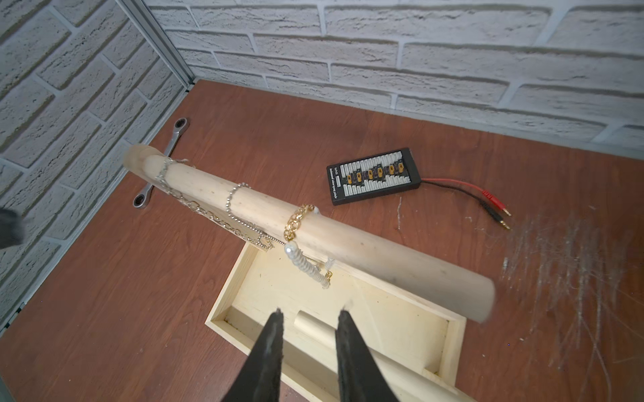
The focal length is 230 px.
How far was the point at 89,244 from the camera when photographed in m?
0.47

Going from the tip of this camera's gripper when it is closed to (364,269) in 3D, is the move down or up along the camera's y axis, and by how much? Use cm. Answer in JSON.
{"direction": "up", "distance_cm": 1.9}

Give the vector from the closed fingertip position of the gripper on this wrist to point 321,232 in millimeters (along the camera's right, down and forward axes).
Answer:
(5, -34, 18)

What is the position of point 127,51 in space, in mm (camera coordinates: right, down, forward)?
(-436, -324, 538)

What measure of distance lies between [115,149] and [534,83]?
844 millimetres

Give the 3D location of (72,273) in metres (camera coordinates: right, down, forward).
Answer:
(-0.471, 0.142, 0.447)

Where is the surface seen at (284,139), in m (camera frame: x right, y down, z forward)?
(-0.054, -0.111, 0.470)

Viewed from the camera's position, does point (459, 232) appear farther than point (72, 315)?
No

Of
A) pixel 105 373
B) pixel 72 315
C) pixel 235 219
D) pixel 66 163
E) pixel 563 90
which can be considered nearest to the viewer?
pixel 235 219

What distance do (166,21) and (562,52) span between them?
2.349ft

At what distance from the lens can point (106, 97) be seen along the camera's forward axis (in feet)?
1.72

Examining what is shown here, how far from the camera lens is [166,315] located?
0.37m

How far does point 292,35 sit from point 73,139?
0.52 meters

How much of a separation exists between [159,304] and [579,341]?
22.64 inches

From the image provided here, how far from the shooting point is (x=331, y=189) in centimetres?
38.1

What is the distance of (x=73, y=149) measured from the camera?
0.50m

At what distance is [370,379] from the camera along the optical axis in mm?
61

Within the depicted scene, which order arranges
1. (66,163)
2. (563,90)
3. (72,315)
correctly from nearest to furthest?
1. (563,90)
2. (72,315)
3. (66,163)

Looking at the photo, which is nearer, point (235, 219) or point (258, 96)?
point (235, 219)

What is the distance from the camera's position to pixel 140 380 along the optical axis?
0.34 metres

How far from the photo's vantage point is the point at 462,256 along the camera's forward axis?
31.4cm

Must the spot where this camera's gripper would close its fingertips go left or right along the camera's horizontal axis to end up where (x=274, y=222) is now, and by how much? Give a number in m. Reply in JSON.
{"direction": "left", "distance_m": 0.020}

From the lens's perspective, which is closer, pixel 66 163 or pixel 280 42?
pixel 280 42

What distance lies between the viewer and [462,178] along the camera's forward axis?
358 millimetres

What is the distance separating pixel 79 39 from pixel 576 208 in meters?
0.91

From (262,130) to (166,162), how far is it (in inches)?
13.97

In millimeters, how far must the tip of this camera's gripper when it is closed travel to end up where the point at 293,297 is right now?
260
